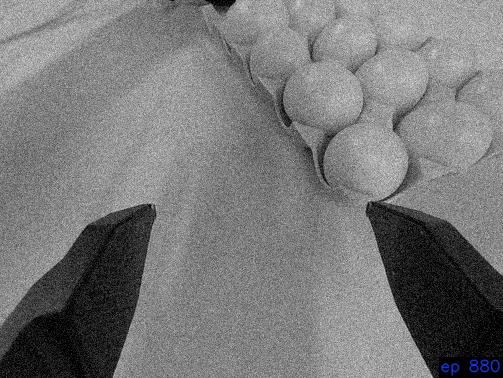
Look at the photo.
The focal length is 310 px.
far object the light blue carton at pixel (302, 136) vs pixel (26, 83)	pixel (26, 83)
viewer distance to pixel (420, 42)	8.4 in
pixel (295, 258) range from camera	6.3 in
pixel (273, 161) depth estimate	7.9 in
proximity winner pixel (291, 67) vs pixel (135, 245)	pixel (135, 245)
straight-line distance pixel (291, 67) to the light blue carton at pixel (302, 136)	2.1 in
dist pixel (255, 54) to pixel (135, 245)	6.2 in
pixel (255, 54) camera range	7.9 in
